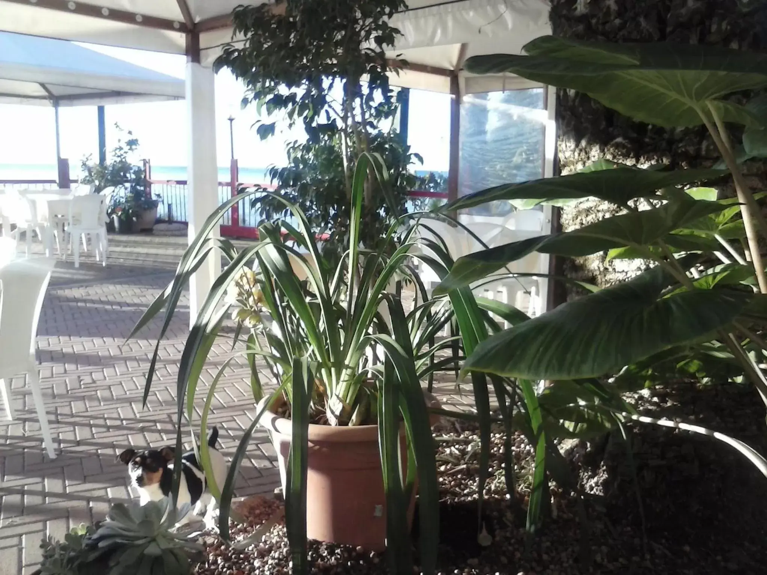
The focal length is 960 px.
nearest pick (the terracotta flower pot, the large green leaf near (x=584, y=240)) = large green leaf
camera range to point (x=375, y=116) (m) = 3.60
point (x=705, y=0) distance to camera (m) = 2.53
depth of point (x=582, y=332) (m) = 1.88
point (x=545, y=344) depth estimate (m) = 1.89
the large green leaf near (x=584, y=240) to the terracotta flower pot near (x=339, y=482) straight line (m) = 0.93
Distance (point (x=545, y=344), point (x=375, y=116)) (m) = 1.90
